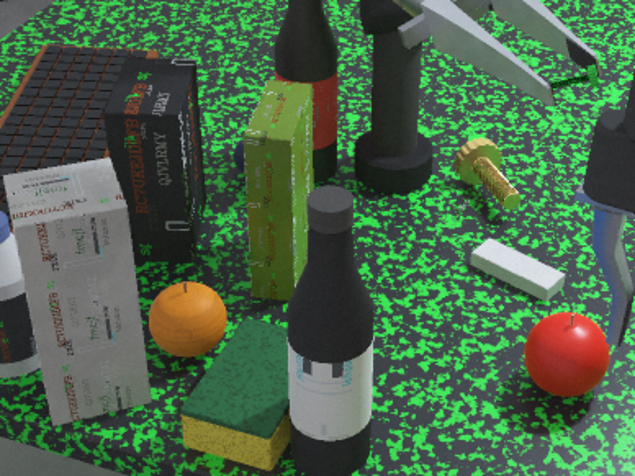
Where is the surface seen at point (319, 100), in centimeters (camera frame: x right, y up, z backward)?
(0.3, 13.1, -113.7)

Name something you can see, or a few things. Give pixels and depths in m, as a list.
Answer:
- block [517,269]: 1.056 m
- sponge [243,399]: 0.896 m

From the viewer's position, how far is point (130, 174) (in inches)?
40.80

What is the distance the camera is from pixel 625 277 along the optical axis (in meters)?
0.58

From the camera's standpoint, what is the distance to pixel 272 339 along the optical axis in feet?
3.11

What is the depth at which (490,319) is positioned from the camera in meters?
1.02

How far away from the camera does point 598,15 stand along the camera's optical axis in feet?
4.90

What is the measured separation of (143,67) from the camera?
106.1 cm

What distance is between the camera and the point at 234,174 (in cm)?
120.6

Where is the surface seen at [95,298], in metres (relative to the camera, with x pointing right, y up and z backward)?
(-0.157, -0.043, -0.876)

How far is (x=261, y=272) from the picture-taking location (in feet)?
3.39
